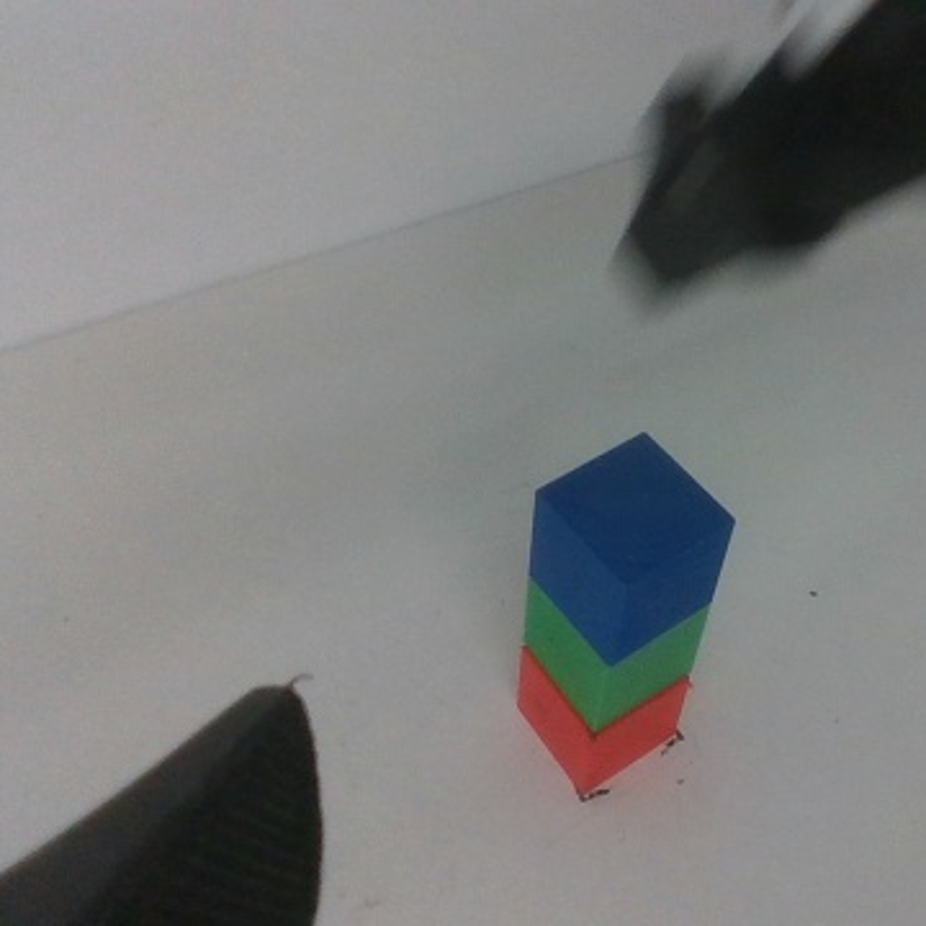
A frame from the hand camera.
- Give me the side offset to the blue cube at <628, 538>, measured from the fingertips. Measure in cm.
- 0.5 centimeters left.
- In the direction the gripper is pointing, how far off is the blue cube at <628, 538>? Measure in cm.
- 25.9 centimeters.
